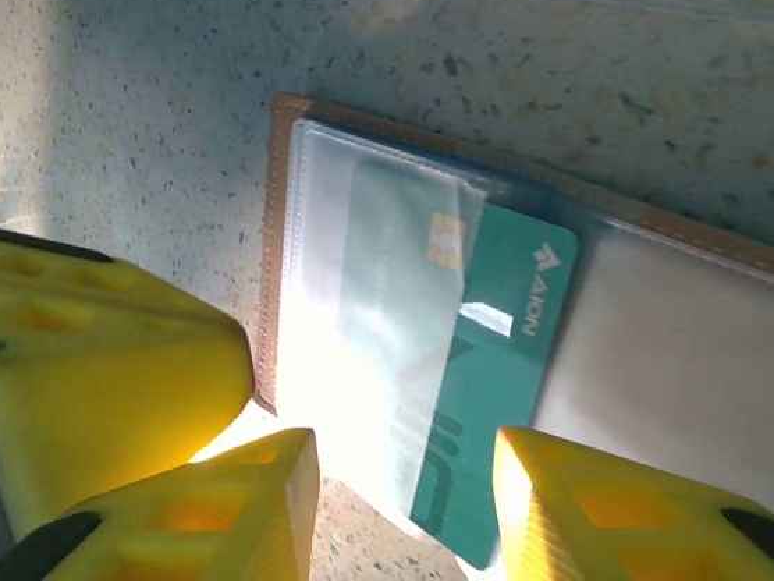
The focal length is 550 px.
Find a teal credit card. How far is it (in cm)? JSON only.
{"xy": [500, 372], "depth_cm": 11.0}
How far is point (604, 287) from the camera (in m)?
0.097
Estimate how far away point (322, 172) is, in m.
0.132
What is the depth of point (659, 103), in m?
0.094
